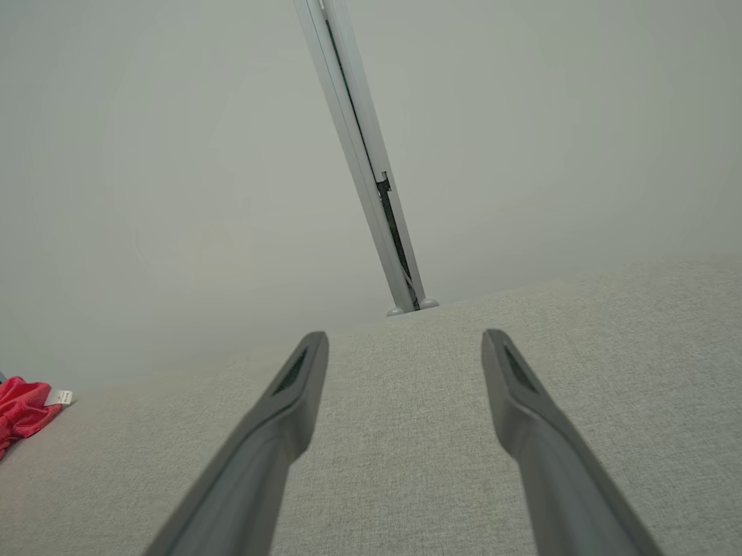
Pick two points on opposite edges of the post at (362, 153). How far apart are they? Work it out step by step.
Real size ≈ 7.0 cm
Opposite edges: (346, 159), (385, 147)
Size in pixels = √((385 − 346)² + (159 − 147)²) = 41 px
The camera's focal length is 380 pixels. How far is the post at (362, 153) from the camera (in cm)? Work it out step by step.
Distance = focal length × real size / size in pixels = 380 × 7.0 / 41 = 64.9 cm
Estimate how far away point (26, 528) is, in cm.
30.9
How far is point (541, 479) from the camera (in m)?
0.068
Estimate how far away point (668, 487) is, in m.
0.205
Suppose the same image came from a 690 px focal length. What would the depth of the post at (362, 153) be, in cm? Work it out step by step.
Distance = focal length × real size / size in pixels = 690 × 7.0 / 41 = 117.8 cm
